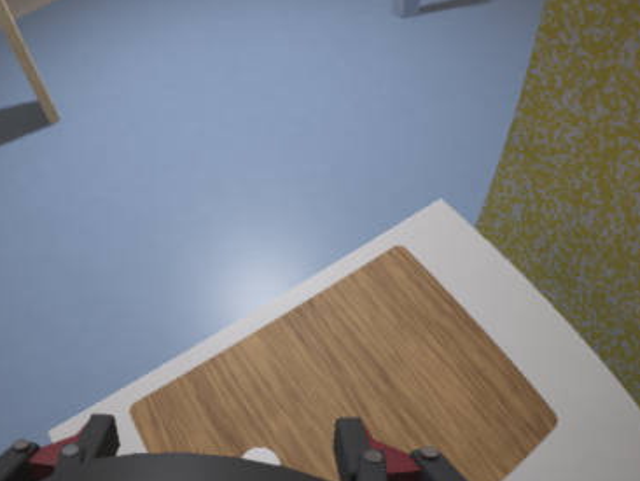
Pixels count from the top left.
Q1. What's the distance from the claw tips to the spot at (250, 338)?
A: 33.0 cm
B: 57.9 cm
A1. A: 33.0 cm

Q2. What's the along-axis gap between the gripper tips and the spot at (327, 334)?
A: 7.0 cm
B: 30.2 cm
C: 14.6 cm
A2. B: 30.2 cm

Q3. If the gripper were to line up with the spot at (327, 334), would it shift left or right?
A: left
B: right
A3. B: right

